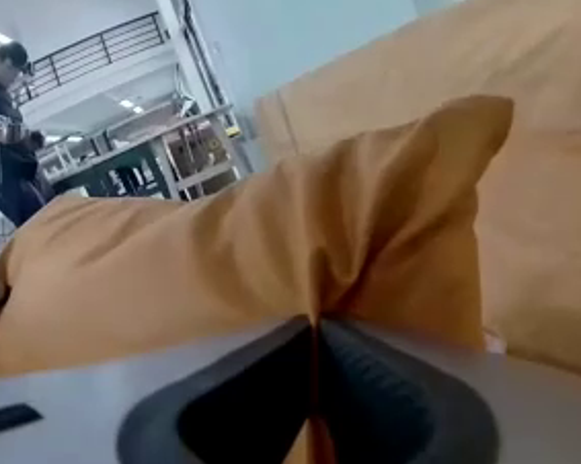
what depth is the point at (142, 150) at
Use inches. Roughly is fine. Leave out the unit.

76

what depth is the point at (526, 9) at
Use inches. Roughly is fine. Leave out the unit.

10

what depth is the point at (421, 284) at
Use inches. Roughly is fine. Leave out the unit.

4

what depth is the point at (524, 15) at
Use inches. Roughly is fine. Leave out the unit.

11

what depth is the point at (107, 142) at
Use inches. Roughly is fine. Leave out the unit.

84

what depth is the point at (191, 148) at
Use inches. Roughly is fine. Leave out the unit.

104

